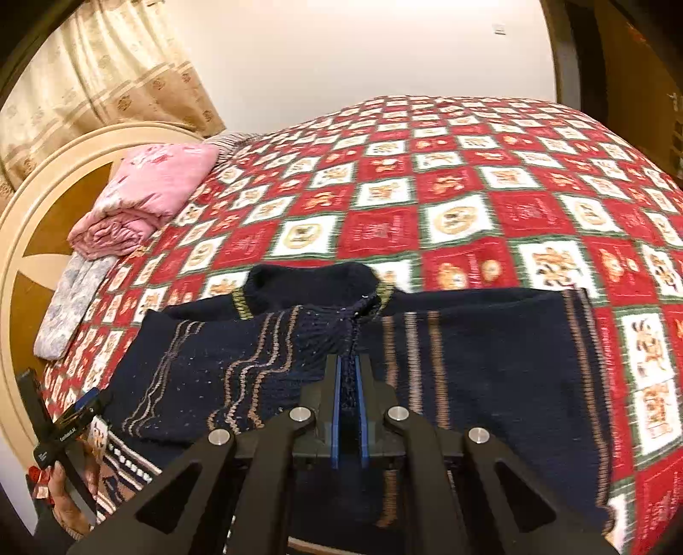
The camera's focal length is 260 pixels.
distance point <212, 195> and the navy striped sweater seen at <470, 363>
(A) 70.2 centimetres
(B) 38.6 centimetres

A

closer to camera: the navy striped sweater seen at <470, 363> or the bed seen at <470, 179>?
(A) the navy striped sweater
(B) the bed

A

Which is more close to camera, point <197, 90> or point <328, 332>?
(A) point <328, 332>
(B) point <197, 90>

A

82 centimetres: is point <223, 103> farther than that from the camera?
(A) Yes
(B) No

A

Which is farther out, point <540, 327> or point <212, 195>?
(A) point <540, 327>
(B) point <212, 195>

B

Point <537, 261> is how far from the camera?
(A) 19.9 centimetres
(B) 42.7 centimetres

A

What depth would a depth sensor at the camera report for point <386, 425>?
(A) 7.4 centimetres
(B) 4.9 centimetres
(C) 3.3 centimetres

A

